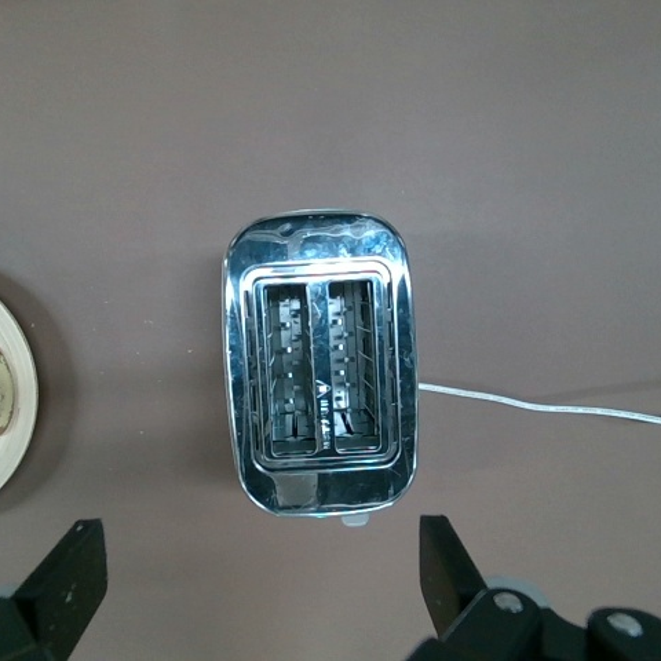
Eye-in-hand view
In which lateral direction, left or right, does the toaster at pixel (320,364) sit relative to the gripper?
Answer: right
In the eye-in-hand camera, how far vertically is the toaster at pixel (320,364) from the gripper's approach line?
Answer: up 3 millimetres
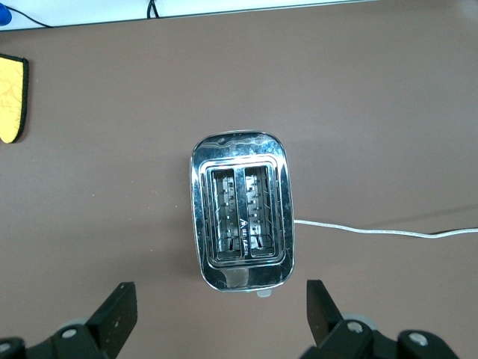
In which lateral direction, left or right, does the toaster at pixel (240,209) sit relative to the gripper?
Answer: right
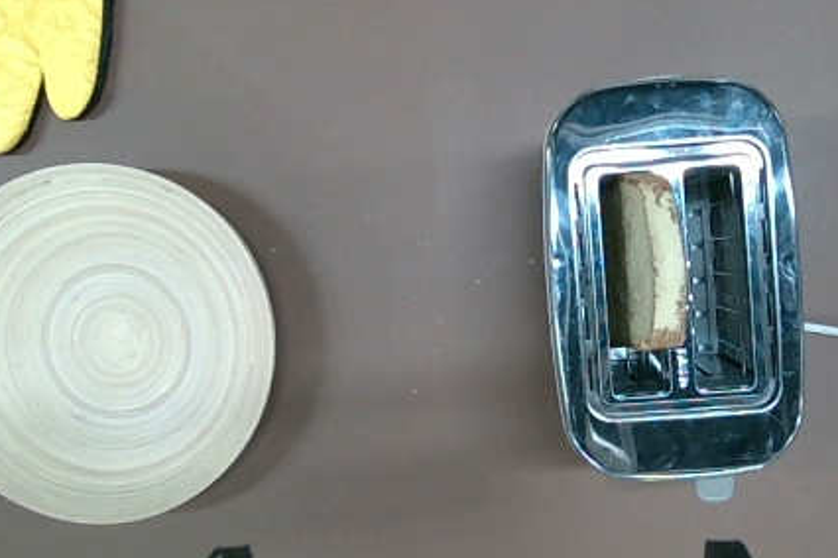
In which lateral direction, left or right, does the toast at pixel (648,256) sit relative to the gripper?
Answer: right
